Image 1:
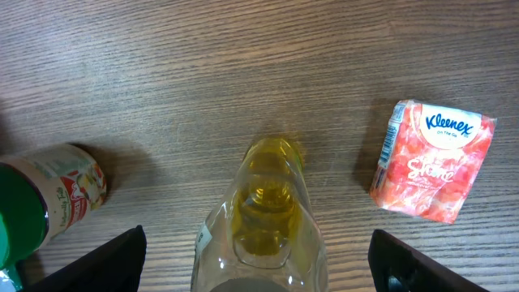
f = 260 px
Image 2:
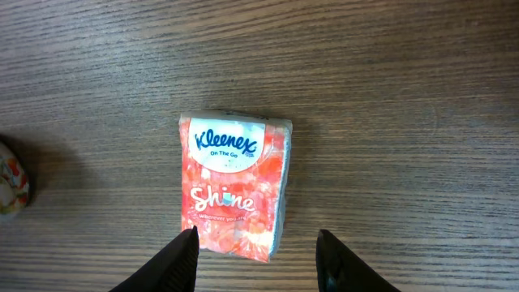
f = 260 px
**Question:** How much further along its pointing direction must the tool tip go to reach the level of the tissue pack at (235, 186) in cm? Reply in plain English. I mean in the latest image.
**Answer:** Roughly 3.7 cm ahead of the tips.

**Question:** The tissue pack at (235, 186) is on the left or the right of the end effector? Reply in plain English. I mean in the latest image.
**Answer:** The tissue pack at (235, 186)? left.

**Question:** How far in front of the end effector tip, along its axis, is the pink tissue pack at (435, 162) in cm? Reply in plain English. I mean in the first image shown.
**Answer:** Looks like 7.5 cm.

